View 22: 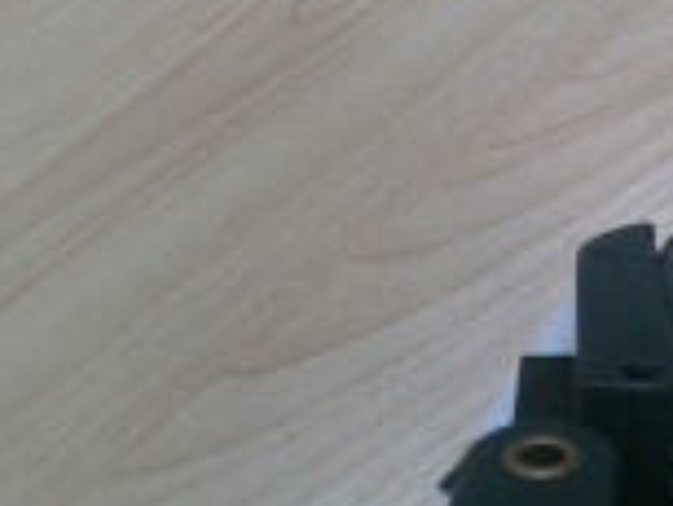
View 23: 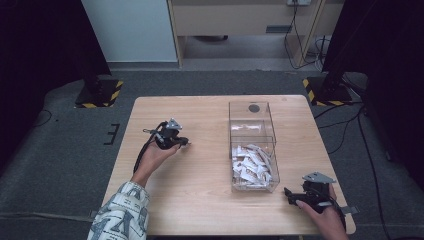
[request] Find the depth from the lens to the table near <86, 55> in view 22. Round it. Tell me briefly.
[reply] It's about 21 cm away.
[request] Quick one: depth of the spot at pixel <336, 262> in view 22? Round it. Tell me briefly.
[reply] 18 cm, roughly.
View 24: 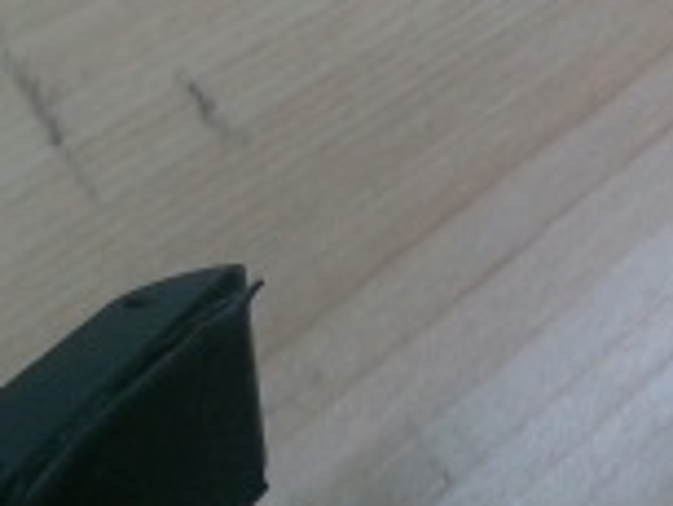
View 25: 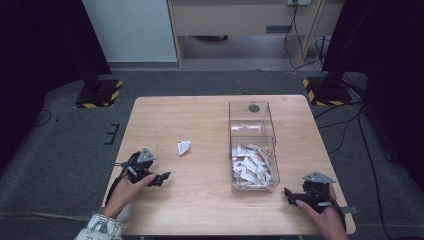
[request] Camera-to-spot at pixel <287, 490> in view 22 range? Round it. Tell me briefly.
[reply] It's roughly 16 cm from the lens.
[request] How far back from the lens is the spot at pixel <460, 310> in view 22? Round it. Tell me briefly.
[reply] 17 cm, roughly.
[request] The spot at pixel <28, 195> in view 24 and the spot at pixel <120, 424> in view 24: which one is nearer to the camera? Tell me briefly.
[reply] It's the spot at pixel <120, 424> in view 24.
